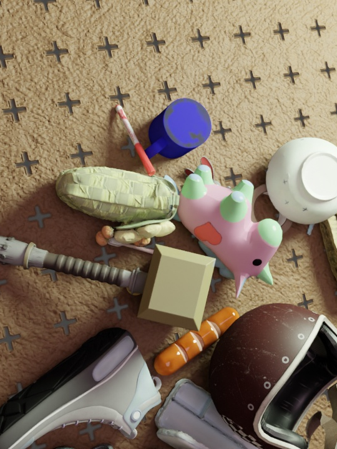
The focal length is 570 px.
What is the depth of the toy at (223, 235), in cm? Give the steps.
Endpoints: (190, 172), (272, 283)
Actual size: about 22.4 cm
Size in pixels = sqrt((272 - 190)^2 + (283 - 172)^2) = 138 px
Depth = focal length * actual size / size in pixels = 570 * 22.4 / 138 = 92.5 cm
